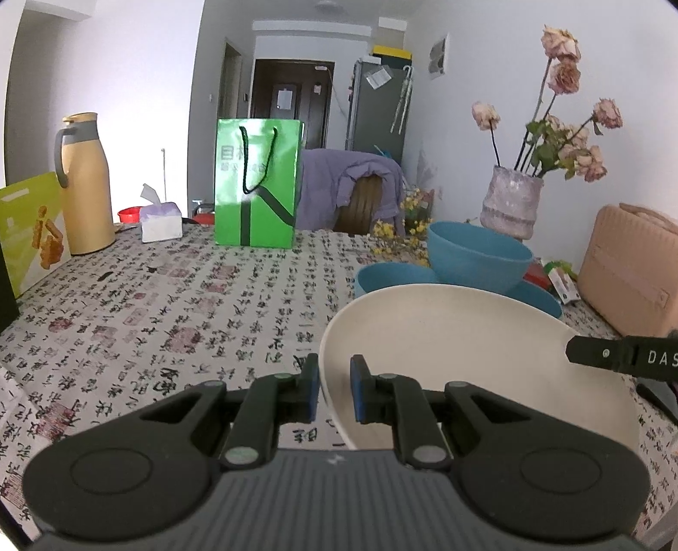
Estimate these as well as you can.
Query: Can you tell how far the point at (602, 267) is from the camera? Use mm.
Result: 560 mm
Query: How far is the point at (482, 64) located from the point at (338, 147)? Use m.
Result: 3.680 m
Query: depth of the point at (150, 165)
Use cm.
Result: 266.5 cm
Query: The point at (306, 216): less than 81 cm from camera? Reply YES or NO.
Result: NO
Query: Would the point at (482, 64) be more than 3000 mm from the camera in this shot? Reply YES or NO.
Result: NO
